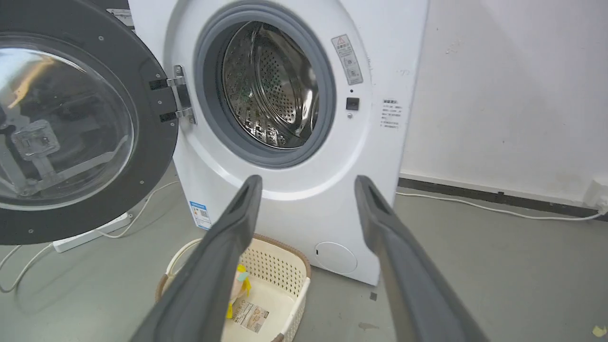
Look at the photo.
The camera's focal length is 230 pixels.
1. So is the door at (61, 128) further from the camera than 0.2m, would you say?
Yes.
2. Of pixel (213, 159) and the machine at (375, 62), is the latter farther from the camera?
No.
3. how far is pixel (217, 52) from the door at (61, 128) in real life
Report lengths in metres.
0.328m.
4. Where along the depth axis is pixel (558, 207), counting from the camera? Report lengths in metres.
0.804m.
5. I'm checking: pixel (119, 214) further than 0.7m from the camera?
No.
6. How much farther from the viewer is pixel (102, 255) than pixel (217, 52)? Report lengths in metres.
0.239m.
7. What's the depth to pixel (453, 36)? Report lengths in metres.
0.720m.
